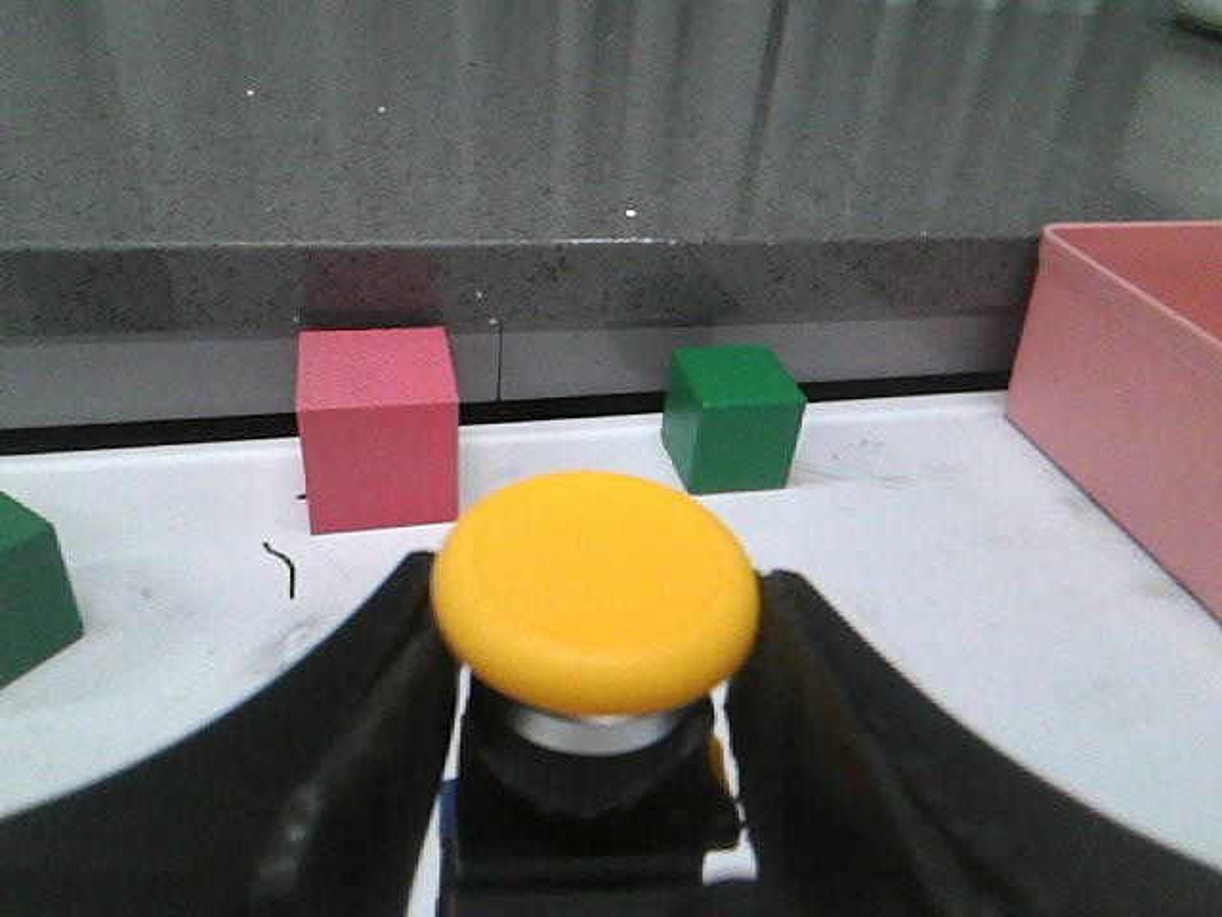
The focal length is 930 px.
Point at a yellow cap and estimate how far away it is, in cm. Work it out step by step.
Location: (596, 593)
Edge pixels: (434, 594), (757, 594)
Span in the image = 757 - 434 = 323 px
Actual span: about 3.6 cm
Depth = focal length * actual span / span in the image = 930 * 3.6 / 323 = 10.4 cm
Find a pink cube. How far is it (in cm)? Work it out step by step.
Location: (375, 390)
Edge pixels: (375, 331), (380, 526)
Span in the image = sqrt((380 - 375)^2 + (526 - 331)^2) = 195 px
Actual span: about 8.2 cm
Depth = focal length * actual span / span in the image = 930 * 8.2 / 195 = 39.1 cm
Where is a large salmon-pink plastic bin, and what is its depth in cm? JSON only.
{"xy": [1117, 371], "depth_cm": 41.6}
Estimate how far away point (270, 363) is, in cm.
41.7
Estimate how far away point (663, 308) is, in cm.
44.2
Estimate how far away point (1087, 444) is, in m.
0.44
